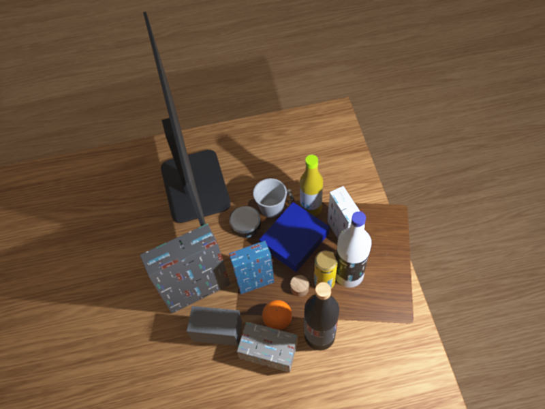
Of the cup at [270, 197] and the point at [524, 237], nearest the camera position is the cup at [270, 197].
Of the box at [252, 266] and the point at [187, 213], nearest the camera position is the box at [252, 266].
Of the can at [244, 221] and the point at [317, 341], nearest the camera position is the point at [317, 341].
Of the point at [539, 400] and the point at [400, 249], nearest the camera position is the point at [400, 249].
Of the point at [497, 97] and the point at [196, 175], nearest the camera position is the point at [196, 175].
